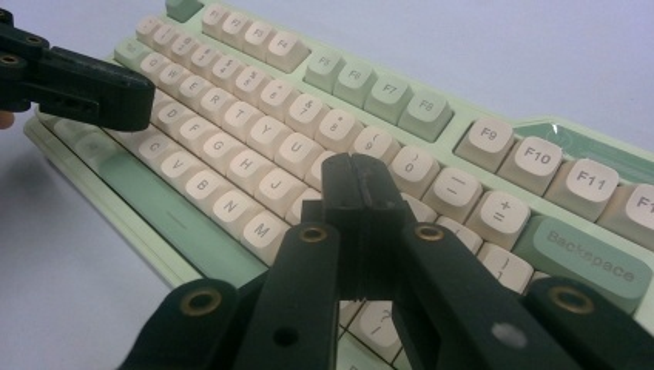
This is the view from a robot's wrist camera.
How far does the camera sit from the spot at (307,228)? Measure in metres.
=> 0.075 m
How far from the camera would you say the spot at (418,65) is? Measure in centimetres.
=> 21.1 cm
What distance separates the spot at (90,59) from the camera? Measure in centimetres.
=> 14.0 cm
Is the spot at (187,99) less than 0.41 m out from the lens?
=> Yes
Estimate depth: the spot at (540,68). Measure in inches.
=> 7.8 in
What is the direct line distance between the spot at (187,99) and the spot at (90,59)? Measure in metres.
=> 0.046 m
